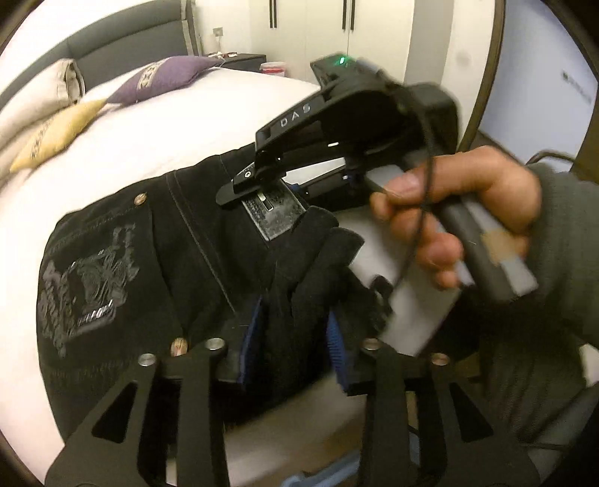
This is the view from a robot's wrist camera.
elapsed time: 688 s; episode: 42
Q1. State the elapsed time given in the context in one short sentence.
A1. The elapsed time is 688 s.

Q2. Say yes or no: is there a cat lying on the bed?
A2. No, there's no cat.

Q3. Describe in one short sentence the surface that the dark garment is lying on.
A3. The dark garment is lying on a bed with a white sheet.

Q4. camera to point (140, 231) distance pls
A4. Depth: 0.151 m.

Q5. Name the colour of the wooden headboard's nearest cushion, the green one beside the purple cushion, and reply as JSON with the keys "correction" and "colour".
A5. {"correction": "The cushion beside the purple one is not green.", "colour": "yellow"}

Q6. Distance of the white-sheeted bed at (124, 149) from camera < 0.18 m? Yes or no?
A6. No

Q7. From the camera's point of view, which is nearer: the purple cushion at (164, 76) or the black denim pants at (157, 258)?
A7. The black denim pants are nearer.

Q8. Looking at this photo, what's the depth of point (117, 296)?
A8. It's about 0.120 m away.

